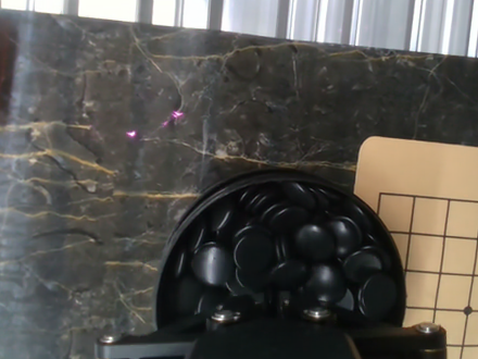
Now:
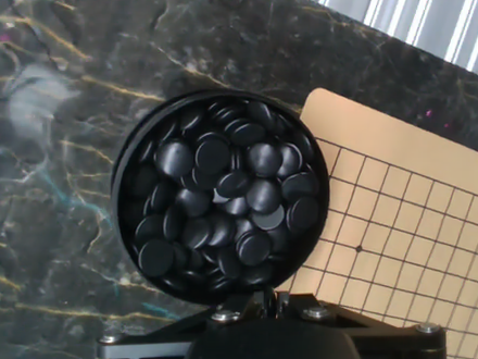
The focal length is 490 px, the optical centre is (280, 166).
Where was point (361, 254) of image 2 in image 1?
[472, 315]
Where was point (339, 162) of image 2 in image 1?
[417, 215]
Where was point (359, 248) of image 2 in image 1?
[467, 309]
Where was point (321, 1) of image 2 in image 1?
[350, 40]
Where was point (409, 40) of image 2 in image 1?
[470, 52]
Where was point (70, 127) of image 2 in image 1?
[112, 247]
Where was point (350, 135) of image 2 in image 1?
[422, 181]
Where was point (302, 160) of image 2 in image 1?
[361, 232]
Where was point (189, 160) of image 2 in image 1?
[229, 262]
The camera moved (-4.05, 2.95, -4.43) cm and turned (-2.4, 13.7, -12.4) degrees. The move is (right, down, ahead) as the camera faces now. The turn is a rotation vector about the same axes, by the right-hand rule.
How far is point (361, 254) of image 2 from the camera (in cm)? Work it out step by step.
In image 1: (472, 315)
Lens distortion: small
With the camera's turn undone = (472, 315) rotated by (2.4, -13.7, 12.4) degrees = (314, 309)
Shift in y = 309 − 254 = 55 px
Pixels from centre = 309 − 166 = 143 px
Depth = (focal length × move down − pixels from centre × move ahead) / shift = (490 × 2.95 − 143 × (-4.43)) / 55 = (1445.5 − (-633.49)) / 55 = 2078.99 / 55 = 37.8 cm
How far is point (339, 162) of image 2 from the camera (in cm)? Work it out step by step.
In image 1: (417, 215)
Lens distortion: small
With the camera's turn undone = (417, 215) rotated by (2.4, -13.7, 12.4) degrees = (286, 208)
Shift in x = 286 − 339 = -53 px
Pixels from centre = 286 − 280 = 6 px
Depth = (focal length × move right − pixels from centre × move ahead) / shift = (490 × (-4.05) − 6 × (-4.43)) / (-53) = (-1984.5 − (-26.58)) / (-53) = -1957.92 / (-53) = 36.9 cm
